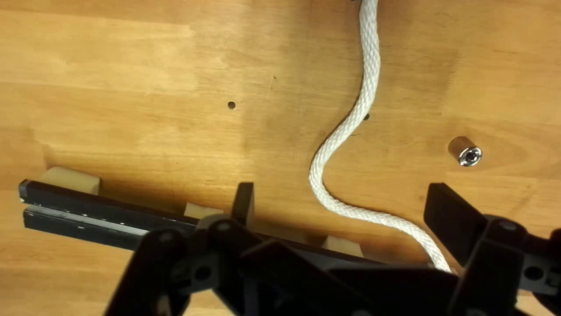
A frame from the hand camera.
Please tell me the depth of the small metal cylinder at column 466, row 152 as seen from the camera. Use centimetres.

It's roughly 37.0 cm from the lens.

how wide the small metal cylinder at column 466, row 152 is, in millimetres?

Around 26 mm, I'd say.

